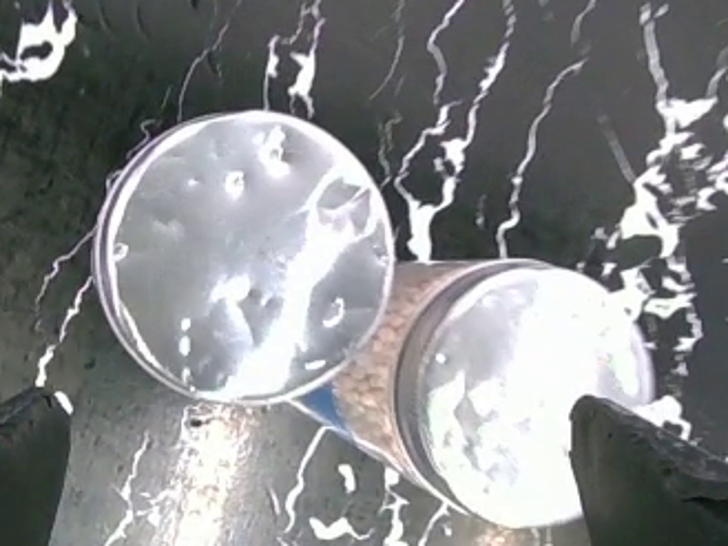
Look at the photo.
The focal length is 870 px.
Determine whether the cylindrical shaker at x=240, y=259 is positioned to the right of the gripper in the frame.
No.
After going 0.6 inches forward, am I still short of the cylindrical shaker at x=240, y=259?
Yes.
